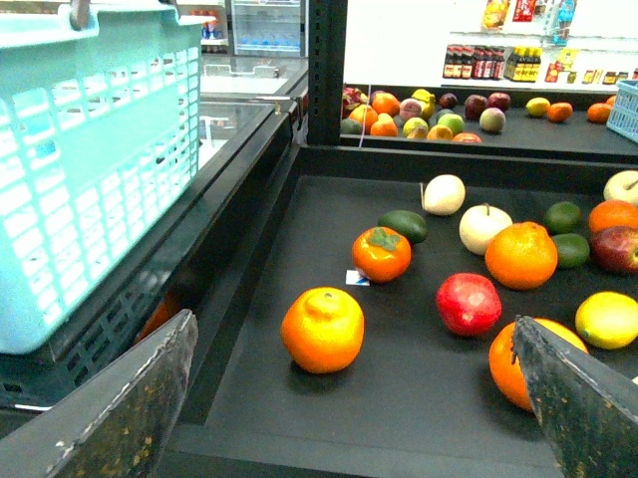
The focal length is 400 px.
What is the depth value of the shelf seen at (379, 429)?
(a) 16.7 inches (b) 28.2 inches (c) 9.9 inches (d) 47.7 inches
a
What is the depth value of the lemon?
(a) 19.7 inches (b) 41.9 inches
a
What is the depth value of the pale blue basket?
(a) 18.1 inches (b) 29.3 inches (c) 11.2 inches
c
What is the depth value of the knobbed orange?
(a) 76.0 inches (b) 17.8 inches (c) 8.6 inches (d) 36.8 inches
b
